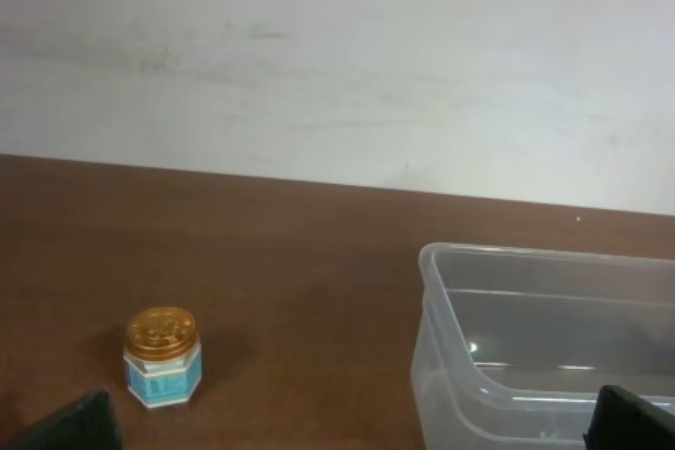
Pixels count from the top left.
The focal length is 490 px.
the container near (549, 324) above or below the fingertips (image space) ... above
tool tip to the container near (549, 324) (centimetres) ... 29
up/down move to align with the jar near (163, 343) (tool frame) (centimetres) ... down 10
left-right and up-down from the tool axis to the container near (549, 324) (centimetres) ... right 14 / down 13
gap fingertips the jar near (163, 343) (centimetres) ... 21
